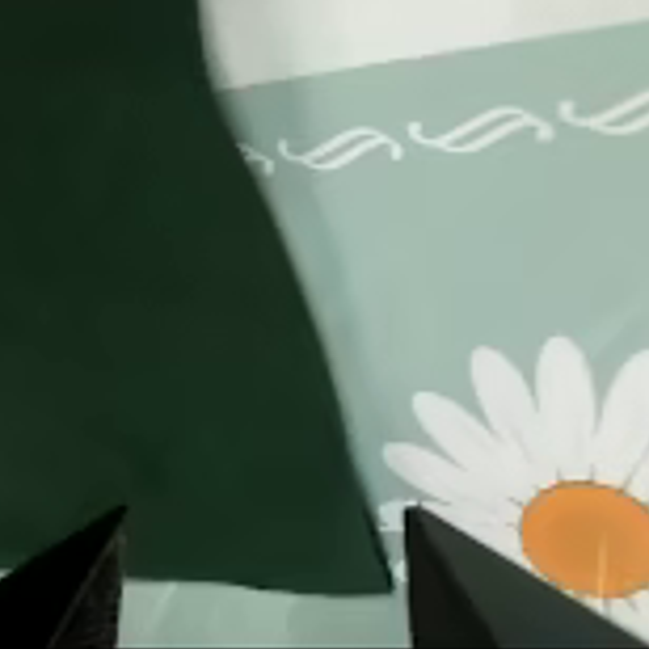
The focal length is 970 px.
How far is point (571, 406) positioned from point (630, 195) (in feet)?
0.197

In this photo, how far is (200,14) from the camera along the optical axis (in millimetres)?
252

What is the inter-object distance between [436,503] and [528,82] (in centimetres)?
13.0

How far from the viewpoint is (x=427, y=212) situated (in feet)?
0.849

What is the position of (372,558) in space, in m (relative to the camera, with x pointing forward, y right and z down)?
(0.318, 0.016, 0.077)

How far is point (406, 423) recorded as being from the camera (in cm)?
29.2

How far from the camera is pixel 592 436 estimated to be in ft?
0.876

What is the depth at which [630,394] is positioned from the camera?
0.259m

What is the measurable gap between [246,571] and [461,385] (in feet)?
0.380

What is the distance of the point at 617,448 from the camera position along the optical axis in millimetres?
266

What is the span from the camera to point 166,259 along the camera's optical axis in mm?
289

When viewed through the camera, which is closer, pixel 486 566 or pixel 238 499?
pixel 486 566

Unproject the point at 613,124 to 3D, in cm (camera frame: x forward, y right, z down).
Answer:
(23.3, 6.7, -4.7)

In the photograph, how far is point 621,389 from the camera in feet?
0.852

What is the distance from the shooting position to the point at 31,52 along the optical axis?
271mm

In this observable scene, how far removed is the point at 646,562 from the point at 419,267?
0.104m

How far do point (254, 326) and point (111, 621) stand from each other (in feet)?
0.417

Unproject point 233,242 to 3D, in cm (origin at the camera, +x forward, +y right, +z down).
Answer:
(28.0, -2.6, -2.4)

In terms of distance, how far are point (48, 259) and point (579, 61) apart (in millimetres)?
169

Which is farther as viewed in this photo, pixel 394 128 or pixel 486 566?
pixel 394 128
